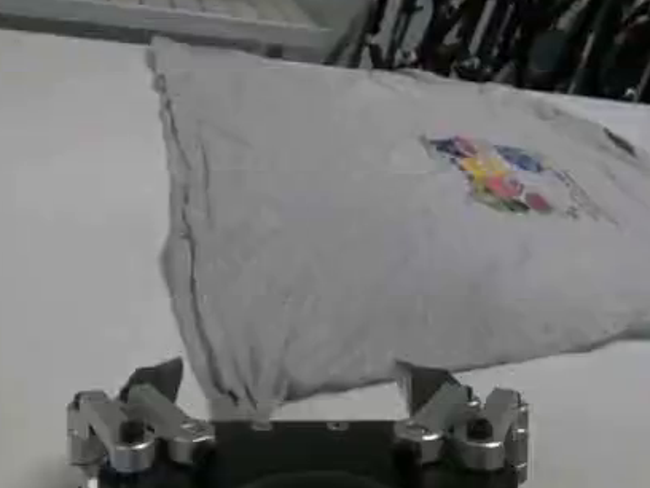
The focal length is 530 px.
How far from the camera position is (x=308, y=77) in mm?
643

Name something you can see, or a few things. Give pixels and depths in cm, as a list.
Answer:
- shirt (386, 246): 39.6 cm

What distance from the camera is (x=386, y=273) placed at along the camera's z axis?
371 mm

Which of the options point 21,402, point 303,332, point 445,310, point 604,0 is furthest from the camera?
point 604,0

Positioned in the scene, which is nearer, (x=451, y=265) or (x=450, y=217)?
(x=451, y=265)

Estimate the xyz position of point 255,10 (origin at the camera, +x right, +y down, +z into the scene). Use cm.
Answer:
(-14.4, -48.0, 107.1)

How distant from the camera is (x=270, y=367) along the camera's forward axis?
277 millimetres

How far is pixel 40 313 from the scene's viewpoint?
0.859 ft

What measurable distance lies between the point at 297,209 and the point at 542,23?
4.641 ft

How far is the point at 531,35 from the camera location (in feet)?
5.032

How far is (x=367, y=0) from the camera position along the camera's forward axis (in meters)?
1.359

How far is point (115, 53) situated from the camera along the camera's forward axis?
560mm

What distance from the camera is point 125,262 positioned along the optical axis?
1.016 ft

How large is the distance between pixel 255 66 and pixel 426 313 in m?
0.407

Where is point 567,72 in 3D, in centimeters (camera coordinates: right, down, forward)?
(63.7, -45.4, 147.9)

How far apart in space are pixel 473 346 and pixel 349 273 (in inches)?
3.51

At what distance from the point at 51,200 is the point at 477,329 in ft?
0.963

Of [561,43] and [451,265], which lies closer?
[451,265]
